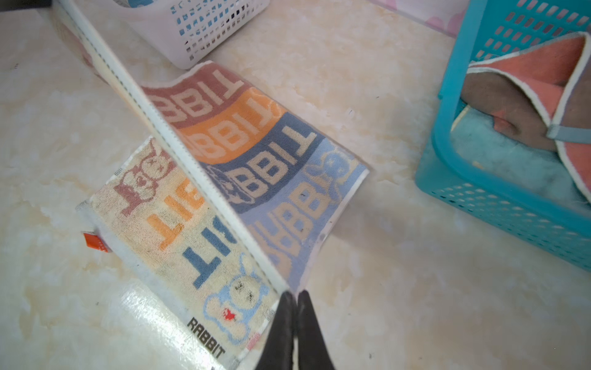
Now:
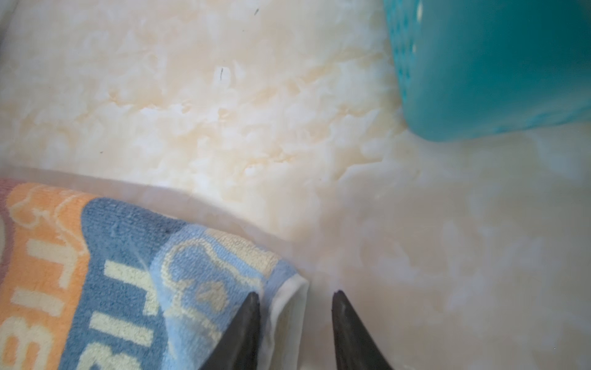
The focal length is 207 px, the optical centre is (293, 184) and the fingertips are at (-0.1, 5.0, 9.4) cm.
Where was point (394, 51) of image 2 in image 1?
[424, 151]
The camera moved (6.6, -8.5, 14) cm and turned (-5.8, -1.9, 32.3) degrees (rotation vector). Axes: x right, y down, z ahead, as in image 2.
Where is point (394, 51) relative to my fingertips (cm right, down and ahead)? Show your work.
Match in image 1: (424, 151)
Lens distortion: small
With the camera's turn undone = (424, 151) rotated by (5.8, 1.9, -32.3) degrees = (392, 58)
Shift in y = 58 - 51 = 7 px, too small to triangulate
Depth: about 11.3 cm
Right of the camera: about 5.5 cm
Down from the camera: about -6.8 cm
From the fingertips = (right, down, depth) - fingertips = (5.5, -6.8, 11.3) - (-0.1, 5.0, 9.4) = (5.6, -11.8, 1.9) cm
If I closed now, would that point be between the fingertips? no
